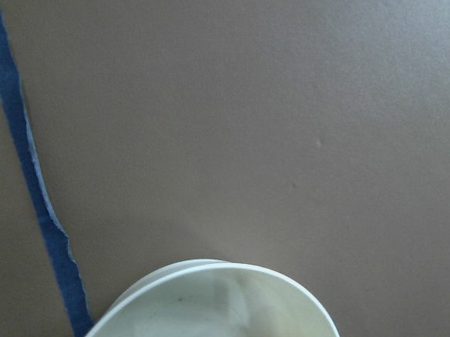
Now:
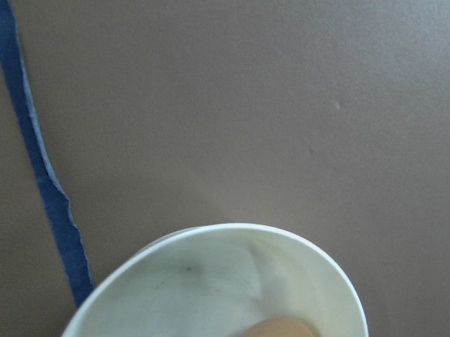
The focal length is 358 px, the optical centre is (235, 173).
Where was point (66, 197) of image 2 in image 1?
[66, 235]
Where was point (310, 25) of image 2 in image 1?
[292, 69]
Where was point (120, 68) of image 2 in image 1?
[116, 114]
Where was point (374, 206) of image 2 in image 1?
[355, 235]
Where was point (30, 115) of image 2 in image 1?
[32, 160]
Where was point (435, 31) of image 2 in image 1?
[410, 71]
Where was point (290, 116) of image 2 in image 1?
[275, 154]
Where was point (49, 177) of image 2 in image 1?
[50, 216]
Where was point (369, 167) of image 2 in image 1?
[349, 199]
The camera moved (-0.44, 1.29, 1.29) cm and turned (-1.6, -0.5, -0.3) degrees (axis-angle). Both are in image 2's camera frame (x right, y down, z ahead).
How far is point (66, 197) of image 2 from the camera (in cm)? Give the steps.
Same point in image 1: (66, 235)
Lens distortion: small
With the camera's turn undone = (66, 235) rotated by (1.6, 0.5, 0.3) degrees = (70, 224)
Disparity in y = 224 - 197 = 27 px
Pixels from centre = 224 - 173 = 51 px
Depth = (focal length × move down - pixels from centre × move ahead) / disparity = (358 × 1.29 - 51 × 1.29) / 27 = (461.82 - 65.79) / 27 = 396.03 / 27 = 14.7 cm
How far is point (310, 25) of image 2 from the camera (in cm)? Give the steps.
Same point in image 1: (292, 69)
Lens distortion: small
With the camera's turn undone = (292, 69) rotated by (1.6, 0.5, 0.3) degrees = (296, 58)
Disparity in y = 58 - 25 = 33 px
Pixels from centre = 58 - 173 = -115 px
Depth = (focal length × move down - pixels from centre × move ahead) / disparity = (358 × 1.29 - (-115) × 1.29) / 33 = (461.82 - (-148.35)) / 33 = 610.17 / 33 = 18.5 cm
